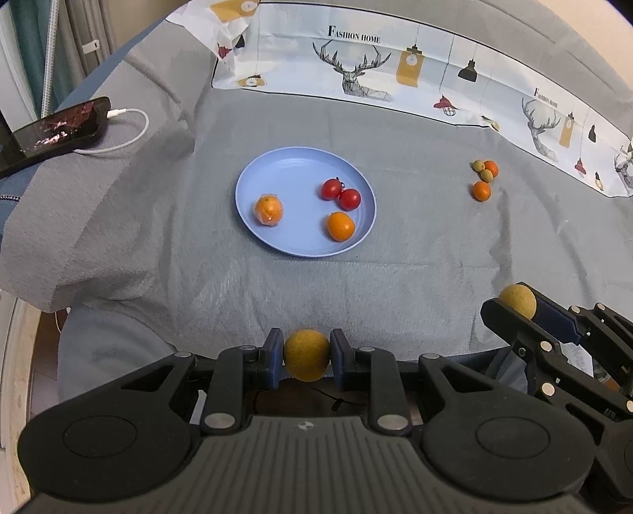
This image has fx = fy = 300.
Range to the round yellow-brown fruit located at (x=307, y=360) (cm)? 12.6 centimetres
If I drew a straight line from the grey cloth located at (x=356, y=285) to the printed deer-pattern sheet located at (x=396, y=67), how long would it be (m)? 0.584 metres
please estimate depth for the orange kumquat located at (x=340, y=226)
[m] 0.372 metres
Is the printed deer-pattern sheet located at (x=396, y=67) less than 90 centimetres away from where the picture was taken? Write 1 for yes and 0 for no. 1
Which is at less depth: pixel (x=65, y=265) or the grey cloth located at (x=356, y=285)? pixel (x=65, y=265)
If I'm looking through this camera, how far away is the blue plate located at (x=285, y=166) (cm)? 42.9 centimetres
